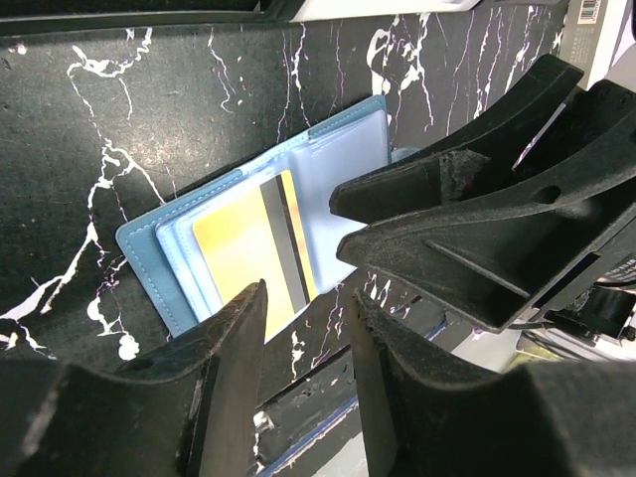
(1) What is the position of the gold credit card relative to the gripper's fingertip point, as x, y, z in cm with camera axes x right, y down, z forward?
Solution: (-2.6, -1.9, 3.1)
